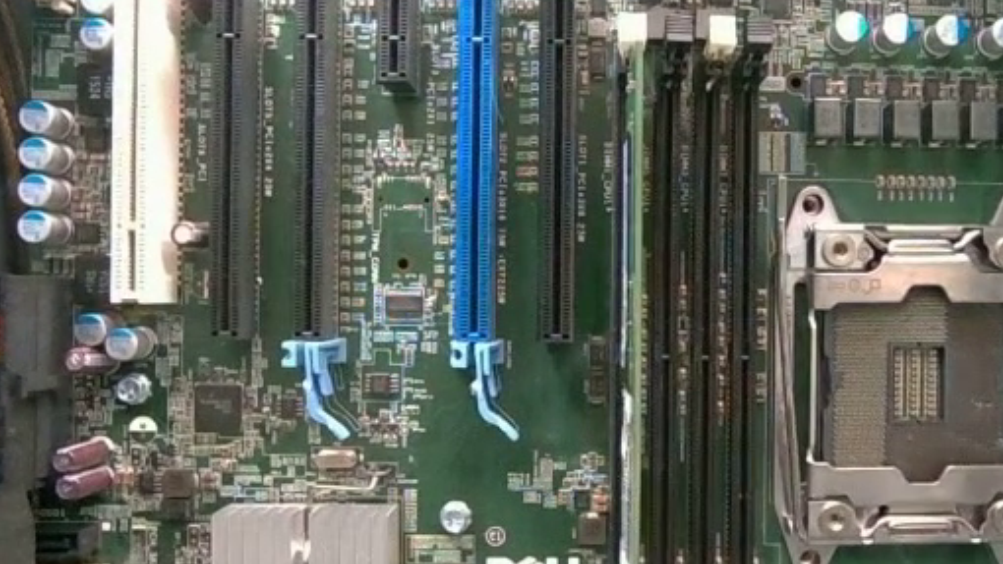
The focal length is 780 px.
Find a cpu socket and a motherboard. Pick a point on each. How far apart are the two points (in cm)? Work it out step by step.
Cpu socket: pixel (917, 374), depth ≈ 20.6 cm
Motherboard: pixel (551, 236), depth ≈ 19.9 cm
Difference across the image ≈ 10.3 cm
Depth difference = 20.6 − 19.9 = 0.7 cm
Straight-line distance = √(difference across the image² + depth difference²) = √(10.3² + 0.7²) = 10.3 cm
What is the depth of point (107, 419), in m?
0.199
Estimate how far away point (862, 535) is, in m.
0.203
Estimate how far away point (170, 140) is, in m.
0.195
